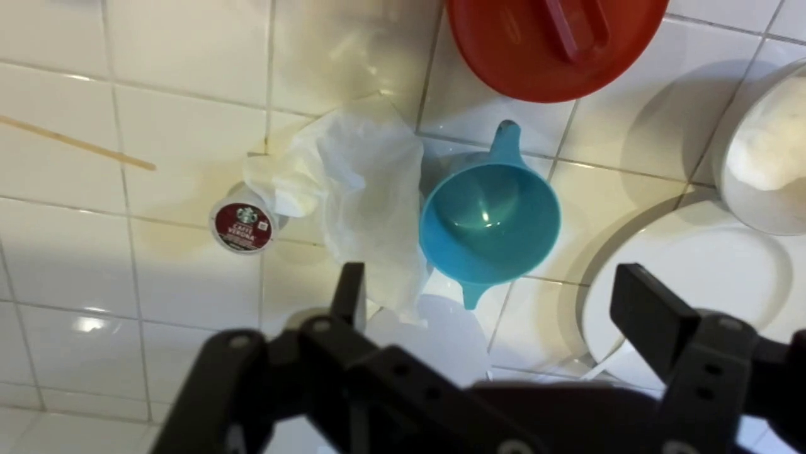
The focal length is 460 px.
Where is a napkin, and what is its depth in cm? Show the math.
Location: (378, 183)
Edge pixels: (328, 249), (421, 140)
Apparent span = sqrt((421 - 328)^2 + (249 - 140)^2) = 143 px
Physical span ≈ 12.3 cm
Distance = focal length * physical span / apparent span = 460 * 12.3 / 143 = 39.6 cm
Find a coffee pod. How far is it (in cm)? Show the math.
Location: (244, 227)
Edge pixels: (220, 200), (266, 246)
Apparent span = sqrt((266 - 220)^2 + (246 - 200)^2) = 65 px
Physical span ≈ 4.6 cm
Distance = focal length * physical span / apparent span = 460 * 4.6 / 65 = 32.6 cm
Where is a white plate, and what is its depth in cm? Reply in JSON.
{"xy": [699, 271], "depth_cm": 40.0}
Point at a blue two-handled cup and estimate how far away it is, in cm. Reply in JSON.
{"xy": [491, 240], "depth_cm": 37.2}
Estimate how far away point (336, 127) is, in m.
0.349
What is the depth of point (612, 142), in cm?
35.4
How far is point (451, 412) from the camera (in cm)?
7.9
